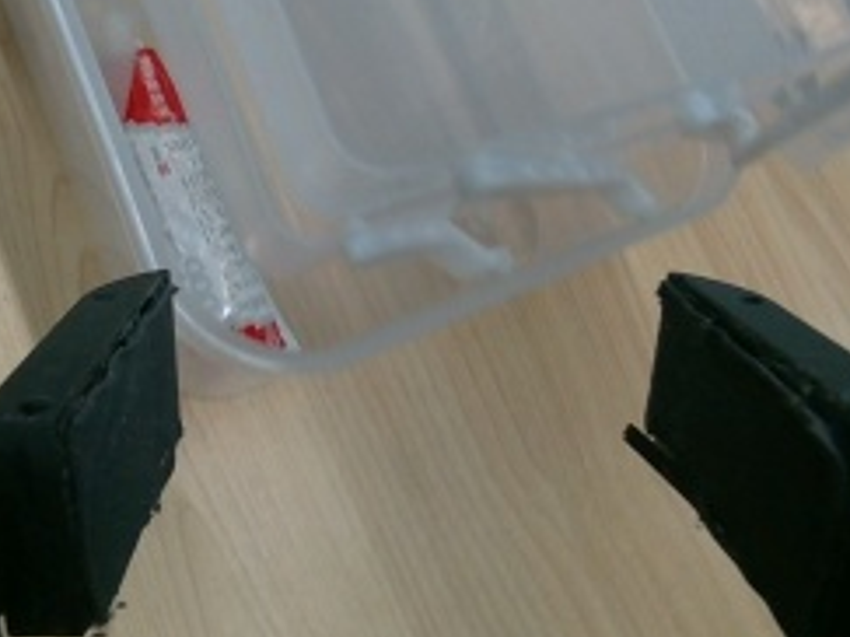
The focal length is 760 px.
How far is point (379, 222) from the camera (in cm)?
30.3
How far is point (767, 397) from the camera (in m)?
0.08
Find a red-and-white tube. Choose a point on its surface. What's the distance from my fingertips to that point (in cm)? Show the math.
Where the fingertips would meet: at (408, 316), depth: about 11.2 cm
Red-and-white tube: at (190, 215), depth: about 26.7 cm
Ahead = object depth - fingertip depth = 26.7 - 11.2 = 15.5 cm
Right of the fingertips: about -6.4 cm
Down from the fingertips: about -2.7 cm
Total distance = sqrt(ahead^2 + right^2 + down^2) = sqrt(15.5^2 + (-6.4)^2 + (-2.7)^2) = 17.0 cm
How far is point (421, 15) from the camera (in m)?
0.34
